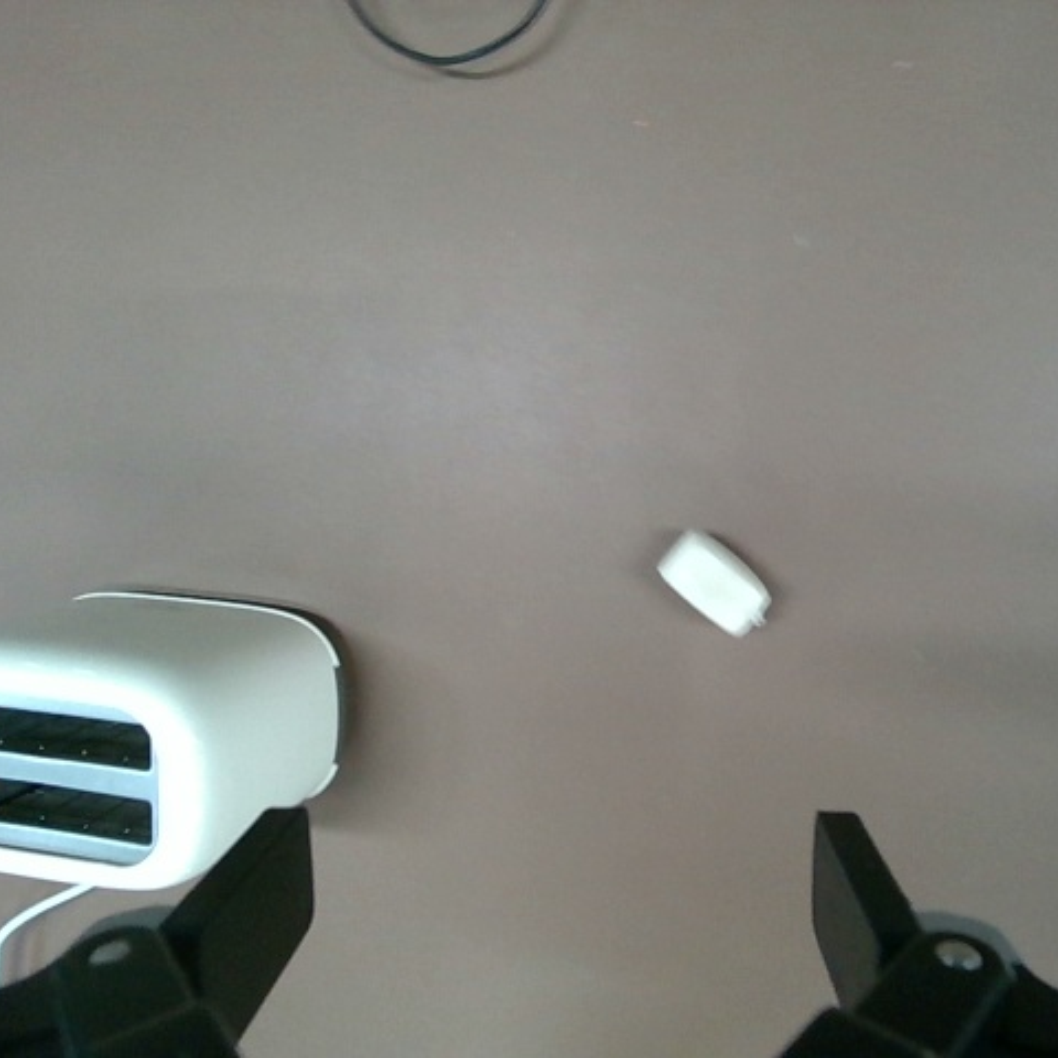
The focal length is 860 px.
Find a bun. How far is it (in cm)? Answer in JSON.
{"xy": [710, 580], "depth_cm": 51.3}
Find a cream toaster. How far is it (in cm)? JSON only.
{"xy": [124, 741], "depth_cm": 47.1}
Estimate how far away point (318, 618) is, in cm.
59.4
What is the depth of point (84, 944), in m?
0.106
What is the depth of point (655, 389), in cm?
53.9
